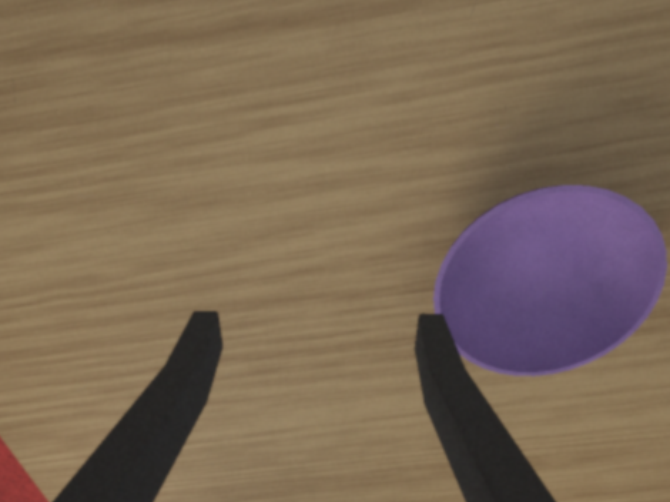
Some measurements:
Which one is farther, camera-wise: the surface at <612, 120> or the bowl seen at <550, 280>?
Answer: The bowl seen at <550, 280>
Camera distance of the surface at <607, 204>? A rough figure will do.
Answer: About 248 mm
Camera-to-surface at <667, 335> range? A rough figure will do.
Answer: About 308 mm
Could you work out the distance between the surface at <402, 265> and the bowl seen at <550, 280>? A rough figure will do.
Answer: About 84 mm
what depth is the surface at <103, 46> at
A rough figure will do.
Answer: About 234 mm
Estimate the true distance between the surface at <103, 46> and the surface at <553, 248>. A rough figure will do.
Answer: About 244 mm
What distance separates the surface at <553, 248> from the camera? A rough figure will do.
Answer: About 276 mm
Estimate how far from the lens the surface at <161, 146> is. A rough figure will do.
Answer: About 256 mm
